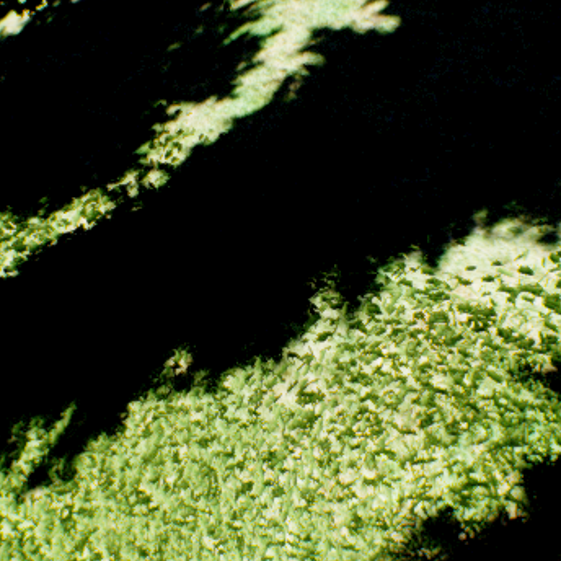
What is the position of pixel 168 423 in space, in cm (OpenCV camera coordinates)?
(-85, 108, 395)

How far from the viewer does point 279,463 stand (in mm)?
3509

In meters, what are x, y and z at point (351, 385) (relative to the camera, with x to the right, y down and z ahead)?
(0.49, 0.74, 3.71)

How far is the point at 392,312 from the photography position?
3.93 meters

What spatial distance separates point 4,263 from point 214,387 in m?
2.95

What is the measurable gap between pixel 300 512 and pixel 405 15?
5.19 m

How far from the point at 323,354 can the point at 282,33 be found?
4.33 metres

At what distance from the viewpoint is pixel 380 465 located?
3388 millimetres

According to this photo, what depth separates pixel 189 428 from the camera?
151 inches

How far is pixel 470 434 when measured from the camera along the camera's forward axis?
3.35 metres

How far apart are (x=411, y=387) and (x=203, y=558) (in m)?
1.74

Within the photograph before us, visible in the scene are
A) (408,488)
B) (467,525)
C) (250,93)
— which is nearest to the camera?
(467,525)

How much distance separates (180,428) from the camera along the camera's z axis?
384 centimetres

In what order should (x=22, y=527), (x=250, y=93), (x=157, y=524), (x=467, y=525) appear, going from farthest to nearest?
(x=250, y=93), (x=22, y=527), (x=157, y=524), (x=467, y=525)

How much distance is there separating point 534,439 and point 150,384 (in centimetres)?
267

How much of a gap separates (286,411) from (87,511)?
1.56 metres

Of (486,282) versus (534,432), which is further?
(486,282)

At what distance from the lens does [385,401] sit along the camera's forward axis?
352 cm

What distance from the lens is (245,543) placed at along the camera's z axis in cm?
331

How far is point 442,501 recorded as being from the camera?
10.5 ft

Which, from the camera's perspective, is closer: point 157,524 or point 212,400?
point 157,524

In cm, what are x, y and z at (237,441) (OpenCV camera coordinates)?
(-31, 112, 366)

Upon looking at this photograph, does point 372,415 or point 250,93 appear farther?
point 250,93
